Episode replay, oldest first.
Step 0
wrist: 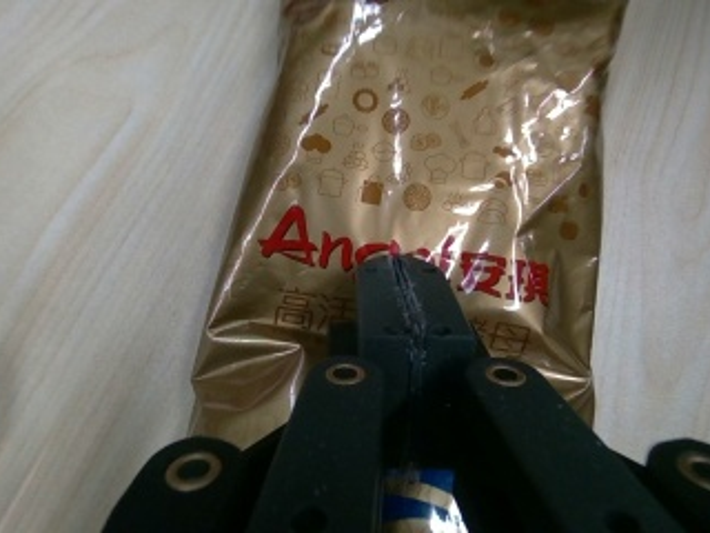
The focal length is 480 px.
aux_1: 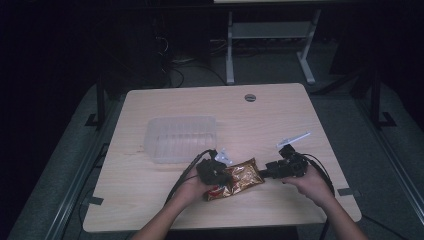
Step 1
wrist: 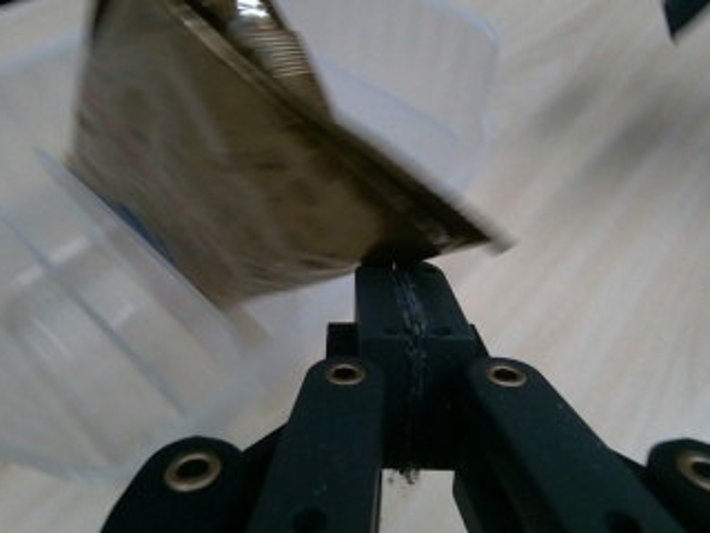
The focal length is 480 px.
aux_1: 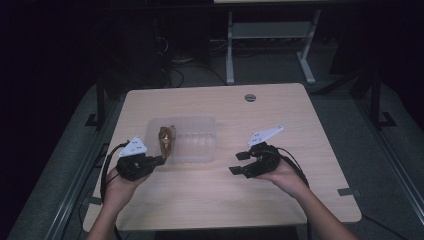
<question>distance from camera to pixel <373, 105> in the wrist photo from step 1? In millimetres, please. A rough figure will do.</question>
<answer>323 mm</answer>
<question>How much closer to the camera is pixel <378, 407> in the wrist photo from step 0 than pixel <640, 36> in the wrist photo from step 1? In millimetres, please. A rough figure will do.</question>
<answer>330 mm</answer>
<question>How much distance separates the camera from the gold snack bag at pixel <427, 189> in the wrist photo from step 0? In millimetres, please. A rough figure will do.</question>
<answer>98 mm</answer>
